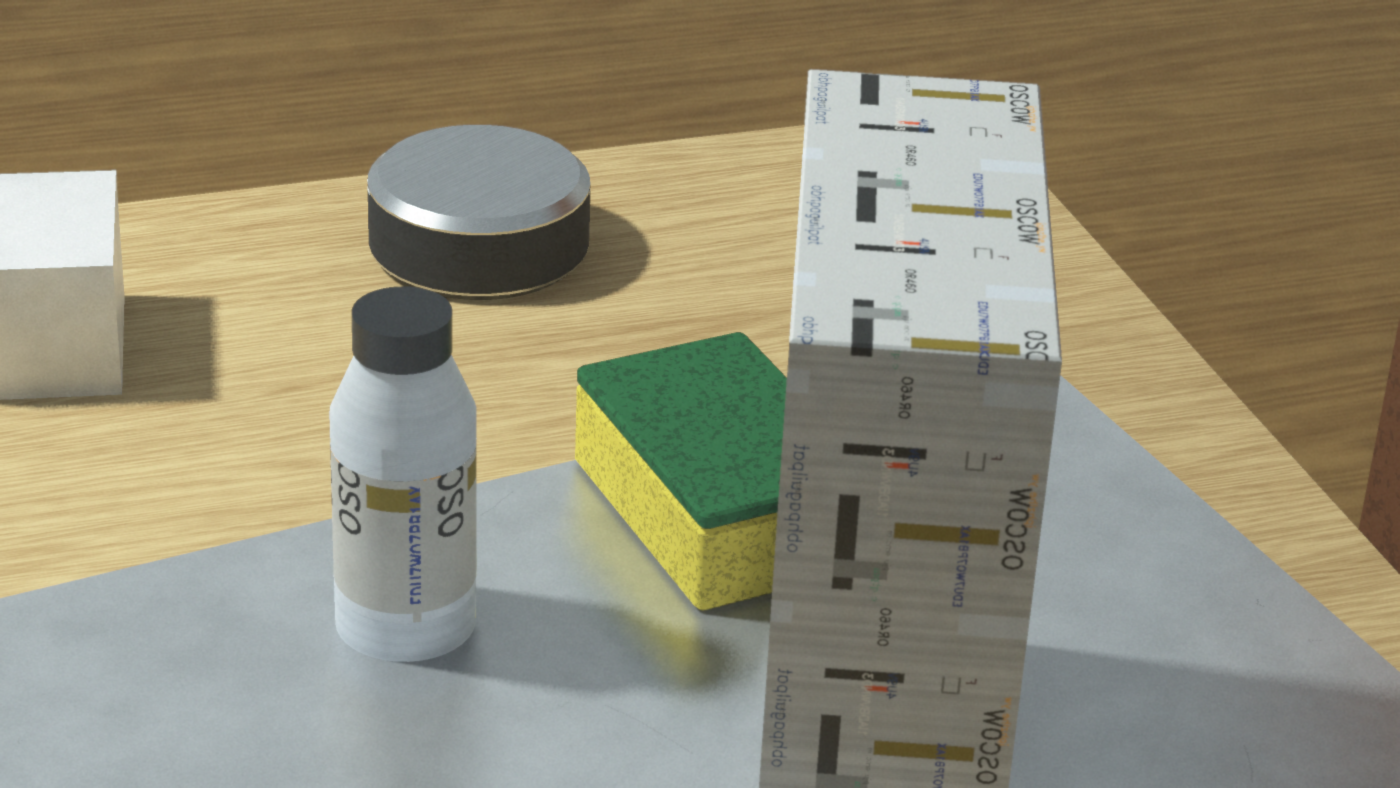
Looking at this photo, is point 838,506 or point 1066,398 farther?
point 1066,398

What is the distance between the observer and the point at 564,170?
1.13 meters

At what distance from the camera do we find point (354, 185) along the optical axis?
1186mm

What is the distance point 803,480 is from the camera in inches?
28.83

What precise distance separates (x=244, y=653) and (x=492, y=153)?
0.29 m

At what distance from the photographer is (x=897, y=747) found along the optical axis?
0.77m

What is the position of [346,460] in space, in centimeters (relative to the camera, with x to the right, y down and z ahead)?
(-10.6, 2.0, 88.7)

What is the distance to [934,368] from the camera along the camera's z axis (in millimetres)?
713

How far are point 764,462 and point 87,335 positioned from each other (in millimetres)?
250

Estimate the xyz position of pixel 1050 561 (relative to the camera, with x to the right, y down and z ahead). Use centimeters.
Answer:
(11.6, 5.6, 98.0)

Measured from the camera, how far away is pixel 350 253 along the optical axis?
44.81 inches

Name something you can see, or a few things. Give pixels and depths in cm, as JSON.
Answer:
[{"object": "bottle", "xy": [403, 482], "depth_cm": 88.3}, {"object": "sponge", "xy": [691, 459], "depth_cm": 95.3}]

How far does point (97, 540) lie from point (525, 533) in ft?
0.46

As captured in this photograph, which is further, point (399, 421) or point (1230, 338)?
point (1230, 338)

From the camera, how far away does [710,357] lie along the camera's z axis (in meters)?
1.01

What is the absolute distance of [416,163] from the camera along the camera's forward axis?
1.13m

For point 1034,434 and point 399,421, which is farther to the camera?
point 399,421

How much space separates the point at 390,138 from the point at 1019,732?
2282mm
